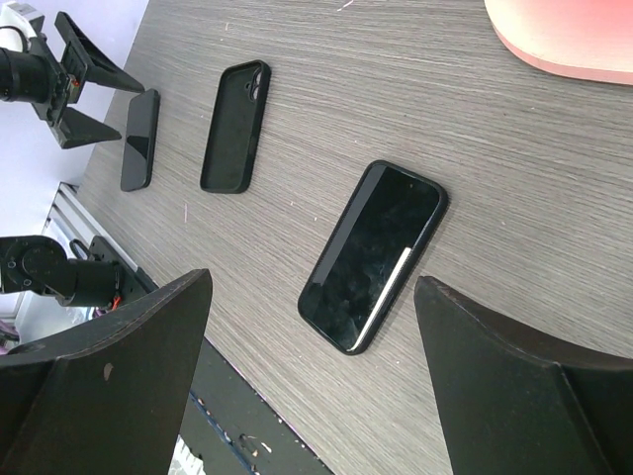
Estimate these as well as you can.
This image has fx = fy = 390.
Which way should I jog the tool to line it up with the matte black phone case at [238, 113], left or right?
Left.
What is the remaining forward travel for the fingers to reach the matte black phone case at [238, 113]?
310 mm.
